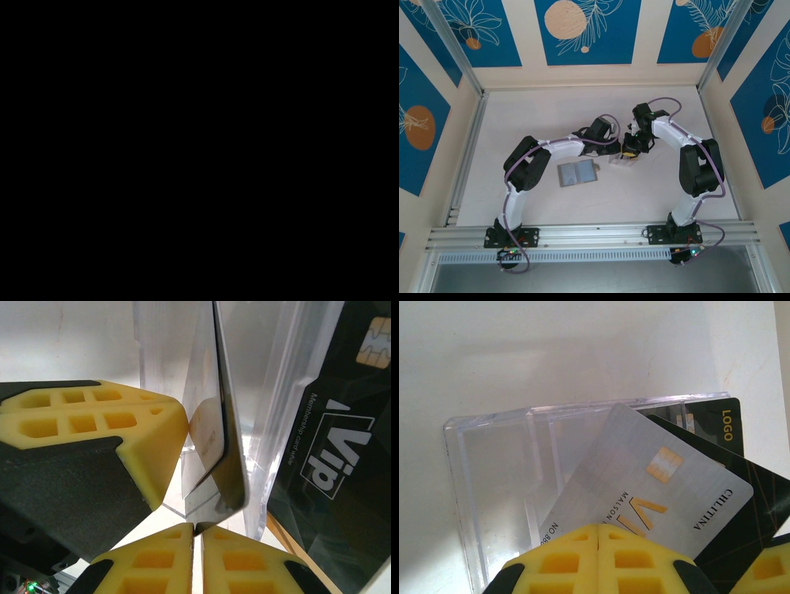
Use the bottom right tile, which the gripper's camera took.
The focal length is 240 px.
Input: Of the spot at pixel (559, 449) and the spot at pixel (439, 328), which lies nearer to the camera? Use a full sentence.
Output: Between the spot at pixel (559, 449) and the spot at pixel (439, 328), the lens is nearest to the spot at pixel (439, 328).
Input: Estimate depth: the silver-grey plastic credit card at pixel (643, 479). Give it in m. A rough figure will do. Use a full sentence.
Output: The picture puts the silver-grey plastic credit card at pixel (643, 479) at a depth of 0.08 m.
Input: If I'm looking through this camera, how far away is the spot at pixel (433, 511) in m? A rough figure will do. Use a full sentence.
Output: The spot at pixel (433, 511) sits 0.10 m from the camera.
